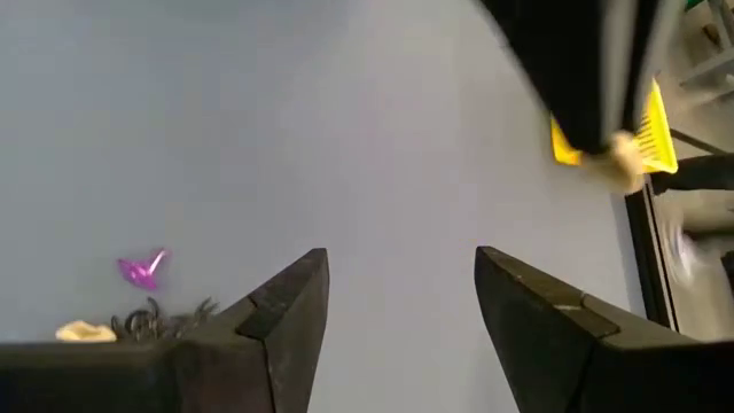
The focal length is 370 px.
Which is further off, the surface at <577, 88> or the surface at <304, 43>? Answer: the surface at <304, 43>
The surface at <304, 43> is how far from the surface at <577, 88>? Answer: 232 mm
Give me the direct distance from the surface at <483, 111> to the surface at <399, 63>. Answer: 92 mm
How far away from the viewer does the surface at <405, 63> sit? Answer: 322 mm
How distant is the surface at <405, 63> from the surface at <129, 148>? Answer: 222 mm
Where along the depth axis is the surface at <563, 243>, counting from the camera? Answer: 344 mm
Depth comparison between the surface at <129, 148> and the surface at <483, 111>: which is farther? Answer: the surface at <483, 111>
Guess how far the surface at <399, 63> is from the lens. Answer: 320 mm
